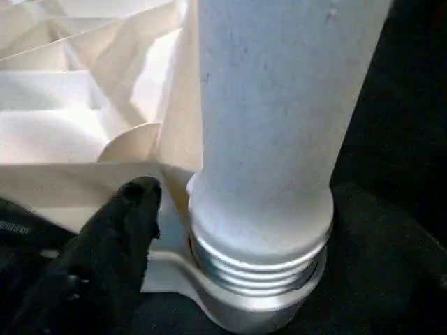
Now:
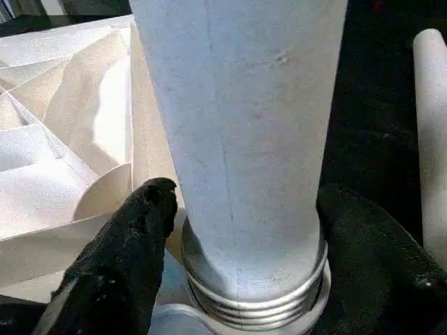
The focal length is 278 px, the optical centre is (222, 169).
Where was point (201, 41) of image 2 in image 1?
out of view
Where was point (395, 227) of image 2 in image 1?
on the gripper
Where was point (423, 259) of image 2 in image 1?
on the gripper
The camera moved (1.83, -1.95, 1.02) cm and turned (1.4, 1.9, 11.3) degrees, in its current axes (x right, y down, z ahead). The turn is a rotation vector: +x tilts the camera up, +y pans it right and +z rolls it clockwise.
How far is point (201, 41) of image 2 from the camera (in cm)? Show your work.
Same point in image 1: out of view, so can't triangulate
Depth by eye ≈ 4.3 cm
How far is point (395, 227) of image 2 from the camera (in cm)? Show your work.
Same point in image 1: it moves with the camera, so can't triangulate
Depth by eye ≈ 6.8 cm
